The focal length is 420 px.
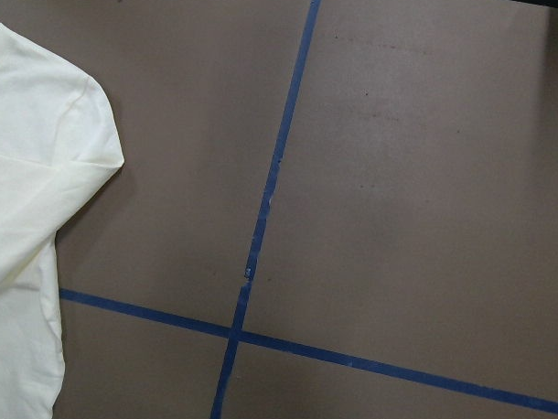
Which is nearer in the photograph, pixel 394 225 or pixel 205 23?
pixel 394 225

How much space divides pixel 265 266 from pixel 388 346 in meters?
0.14

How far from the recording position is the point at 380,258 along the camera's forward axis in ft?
1.34

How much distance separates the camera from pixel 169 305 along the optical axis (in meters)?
0.41

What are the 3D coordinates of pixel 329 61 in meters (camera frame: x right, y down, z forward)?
(0.054, -0.157, 0.449)

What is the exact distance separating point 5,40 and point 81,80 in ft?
0.35

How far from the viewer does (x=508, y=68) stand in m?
0.44

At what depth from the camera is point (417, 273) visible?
0.40 meters

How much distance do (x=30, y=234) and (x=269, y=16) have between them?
0.33 m

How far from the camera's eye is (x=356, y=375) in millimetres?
390

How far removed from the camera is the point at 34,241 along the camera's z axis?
40.7cm

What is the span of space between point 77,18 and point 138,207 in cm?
23.1

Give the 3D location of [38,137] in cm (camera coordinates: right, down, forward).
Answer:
(-25.5, -7.6, 45.0)

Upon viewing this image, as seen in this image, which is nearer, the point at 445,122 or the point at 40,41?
the point at 445,122

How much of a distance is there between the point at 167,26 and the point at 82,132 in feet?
0.48

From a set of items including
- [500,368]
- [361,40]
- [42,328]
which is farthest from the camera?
[361,40]

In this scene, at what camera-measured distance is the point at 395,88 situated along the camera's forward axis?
0.44 meters

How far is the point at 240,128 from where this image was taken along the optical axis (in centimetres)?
44.1

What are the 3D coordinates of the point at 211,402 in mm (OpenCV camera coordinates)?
(-62, 180, 392)

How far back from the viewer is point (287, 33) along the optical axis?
45.7cm

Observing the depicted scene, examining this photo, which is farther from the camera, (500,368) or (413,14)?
(413,14)

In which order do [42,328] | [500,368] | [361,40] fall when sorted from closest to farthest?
1. [500,368]
2. [42,328]
3. [361,40]

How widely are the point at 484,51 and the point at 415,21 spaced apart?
78 mm
